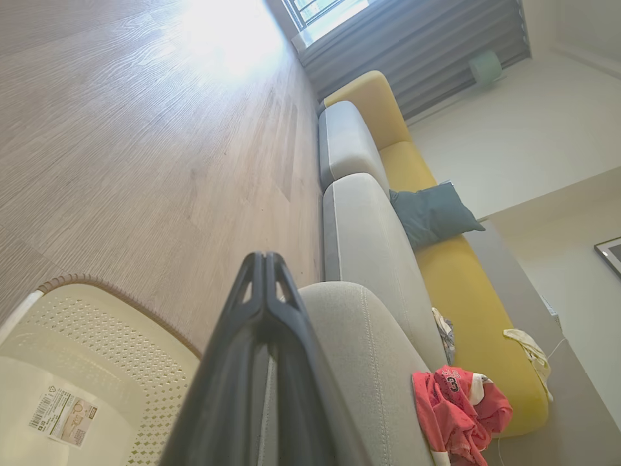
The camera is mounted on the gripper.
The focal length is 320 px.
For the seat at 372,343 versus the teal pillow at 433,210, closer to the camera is the seat.
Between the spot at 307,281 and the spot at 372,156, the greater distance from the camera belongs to the spot at 372,156.
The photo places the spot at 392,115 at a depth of 288 cm.
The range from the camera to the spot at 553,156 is 245 cm.
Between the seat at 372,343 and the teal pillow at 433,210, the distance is 157 cm.
